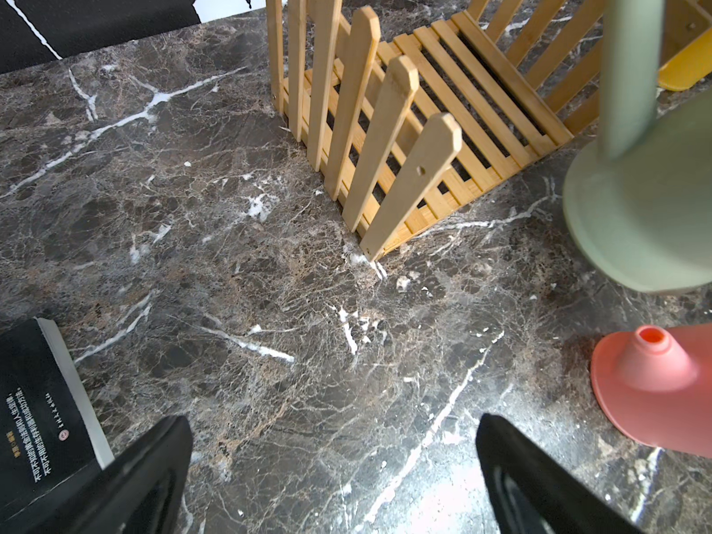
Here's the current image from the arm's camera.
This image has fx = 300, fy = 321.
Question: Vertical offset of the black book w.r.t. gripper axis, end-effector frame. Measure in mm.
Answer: down by 112

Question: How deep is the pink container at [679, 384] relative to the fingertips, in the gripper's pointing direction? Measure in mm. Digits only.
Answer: 90

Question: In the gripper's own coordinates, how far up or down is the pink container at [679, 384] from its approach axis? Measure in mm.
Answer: down by 84

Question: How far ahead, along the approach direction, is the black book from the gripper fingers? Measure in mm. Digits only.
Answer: 71

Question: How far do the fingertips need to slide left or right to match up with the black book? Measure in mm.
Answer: left by 227

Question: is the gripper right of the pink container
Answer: No.

